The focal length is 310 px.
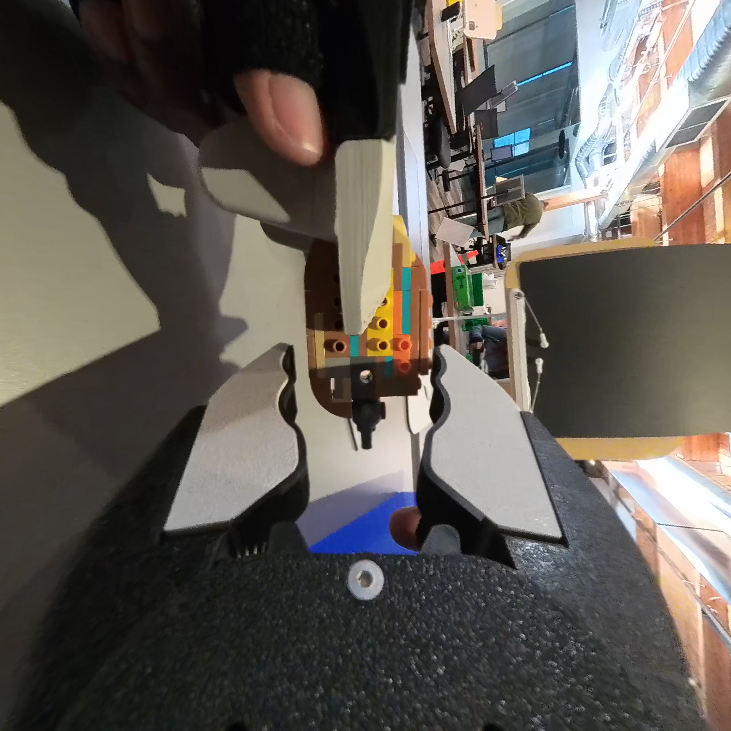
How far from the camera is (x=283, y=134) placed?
7.7 centimetres

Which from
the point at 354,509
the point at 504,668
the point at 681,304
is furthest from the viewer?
the point at 681,304

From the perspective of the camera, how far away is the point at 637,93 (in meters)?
4.339

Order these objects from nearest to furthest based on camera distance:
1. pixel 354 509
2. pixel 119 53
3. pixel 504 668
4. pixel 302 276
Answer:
pixel 504 668
pixel 119 53
pixel 302 276
pixel 354 509

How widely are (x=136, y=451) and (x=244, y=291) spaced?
0.340 ft

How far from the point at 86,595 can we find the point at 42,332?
99mm

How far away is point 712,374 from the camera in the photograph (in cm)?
47.1

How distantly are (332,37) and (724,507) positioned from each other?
14.780 feet

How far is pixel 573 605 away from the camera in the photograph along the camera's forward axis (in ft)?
0.168

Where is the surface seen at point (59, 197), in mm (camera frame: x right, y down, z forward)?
(-112, -62, 112)

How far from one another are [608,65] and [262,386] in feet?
23.978

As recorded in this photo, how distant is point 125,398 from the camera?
0.128 metres

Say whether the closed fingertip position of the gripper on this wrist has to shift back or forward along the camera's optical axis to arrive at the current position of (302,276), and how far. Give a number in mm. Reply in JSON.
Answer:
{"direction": "forward", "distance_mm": 99}

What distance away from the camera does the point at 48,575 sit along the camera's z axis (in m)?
0.104

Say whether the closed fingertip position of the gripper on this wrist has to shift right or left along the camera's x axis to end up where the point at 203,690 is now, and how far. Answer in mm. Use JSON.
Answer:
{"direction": "left", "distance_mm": 20}

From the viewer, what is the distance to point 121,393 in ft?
0.415

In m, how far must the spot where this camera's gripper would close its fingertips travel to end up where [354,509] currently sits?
0.214

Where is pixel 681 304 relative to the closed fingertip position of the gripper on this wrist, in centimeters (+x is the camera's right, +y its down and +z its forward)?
(48.6, -8.6, 32.7)

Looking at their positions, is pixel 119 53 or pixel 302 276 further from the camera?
pixel 302 276

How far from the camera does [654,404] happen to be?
0.471 m

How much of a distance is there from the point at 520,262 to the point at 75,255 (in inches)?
21.58

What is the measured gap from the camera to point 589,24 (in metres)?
4.433

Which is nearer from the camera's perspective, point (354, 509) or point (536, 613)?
point (536, 613)

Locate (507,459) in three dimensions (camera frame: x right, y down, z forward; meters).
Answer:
(0.035, 0.023, 0.077)

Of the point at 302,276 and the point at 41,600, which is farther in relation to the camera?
the point at 302,276

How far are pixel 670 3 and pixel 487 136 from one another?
7.292ft

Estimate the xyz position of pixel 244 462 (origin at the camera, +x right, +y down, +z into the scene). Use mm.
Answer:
(-29, 23, 73)
